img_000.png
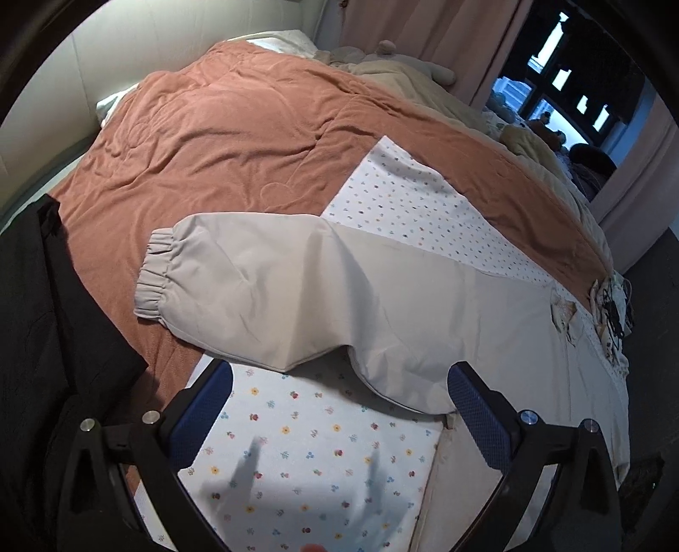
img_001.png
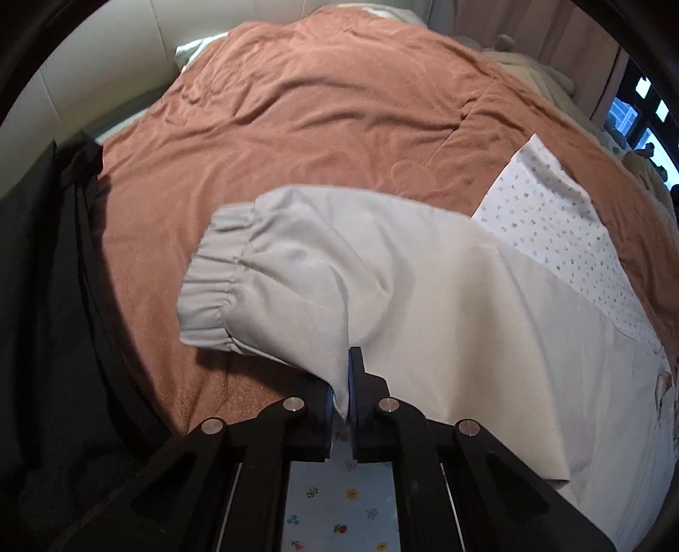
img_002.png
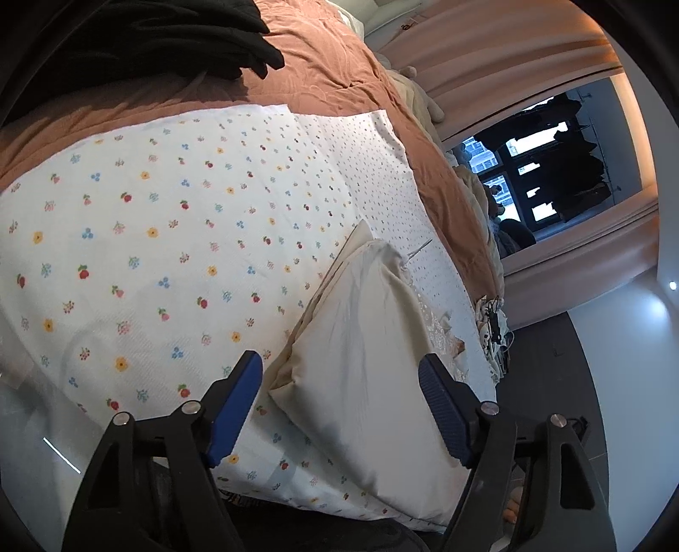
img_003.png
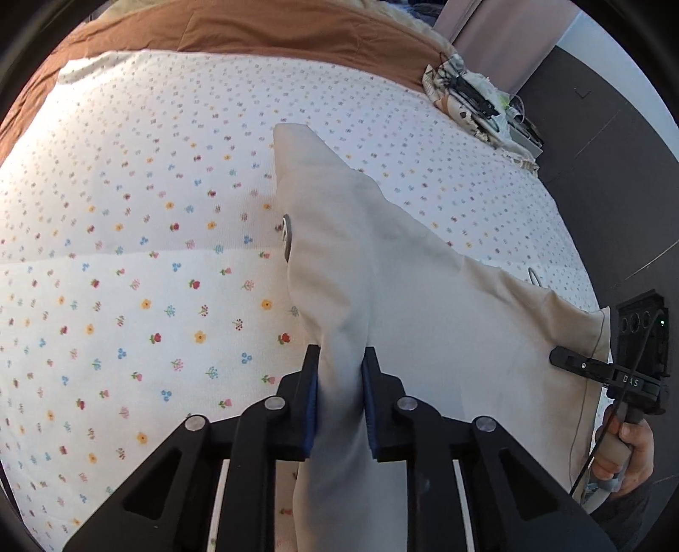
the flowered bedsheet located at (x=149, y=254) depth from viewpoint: 145 millimeters.
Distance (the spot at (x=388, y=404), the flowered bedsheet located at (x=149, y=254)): 171 millimeters.
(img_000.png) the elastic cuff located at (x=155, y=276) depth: 231 millimeters.
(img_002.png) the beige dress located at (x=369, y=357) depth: 242 millimeters.
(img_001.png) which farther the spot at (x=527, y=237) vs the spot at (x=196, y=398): The spot at (x=527, y=237).
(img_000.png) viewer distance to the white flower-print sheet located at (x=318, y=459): 206 millimeters.
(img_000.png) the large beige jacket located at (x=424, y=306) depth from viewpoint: 348 millimeters.
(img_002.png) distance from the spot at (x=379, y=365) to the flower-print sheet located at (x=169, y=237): 215 millimeters.
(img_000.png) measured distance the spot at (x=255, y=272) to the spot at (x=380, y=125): 411 millimeters.
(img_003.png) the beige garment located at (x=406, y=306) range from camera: 191 millimeters.
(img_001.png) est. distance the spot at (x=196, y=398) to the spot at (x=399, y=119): 342 millimeters.
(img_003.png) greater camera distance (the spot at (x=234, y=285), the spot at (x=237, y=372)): The spot at (x=234, y=285).
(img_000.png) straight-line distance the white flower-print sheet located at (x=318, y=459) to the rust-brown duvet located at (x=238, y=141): 453 millimeters.
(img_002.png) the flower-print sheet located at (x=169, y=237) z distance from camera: 139 millimeters.
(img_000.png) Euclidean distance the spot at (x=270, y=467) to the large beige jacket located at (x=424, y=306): 277 millimeters.
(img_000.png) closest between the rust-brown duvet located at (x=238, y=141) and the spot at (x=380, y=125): The rust-brown duvet located at (x=238, y=141).
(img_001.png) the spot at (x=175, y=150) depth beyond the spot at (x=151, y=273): 70 millimeters.
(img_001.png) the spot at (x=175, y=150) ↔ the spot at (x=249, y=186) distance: 127 millimeters.
